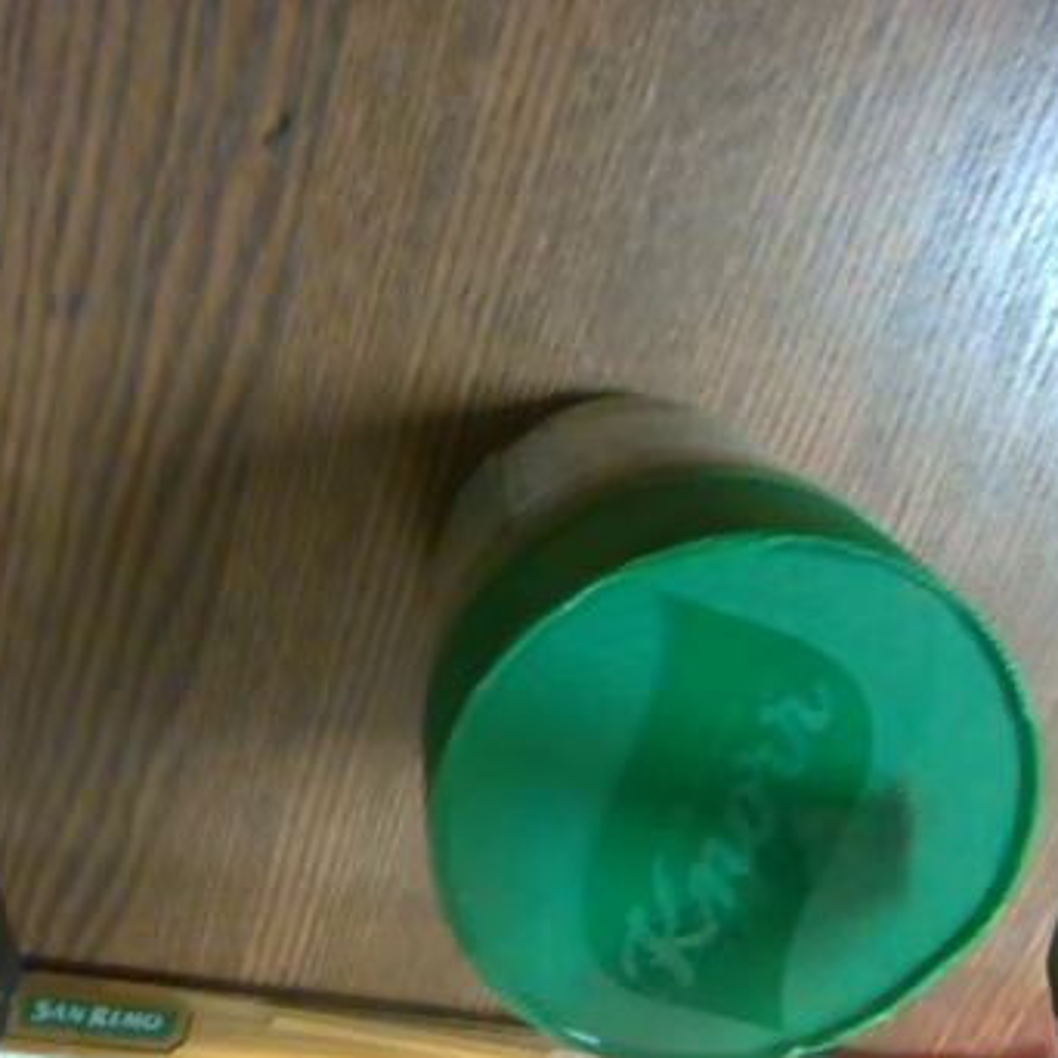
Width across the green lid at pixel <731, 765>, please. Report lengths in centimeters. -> 6.4
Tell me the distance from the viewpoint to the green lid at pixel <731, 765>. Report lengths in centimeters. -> 10.5
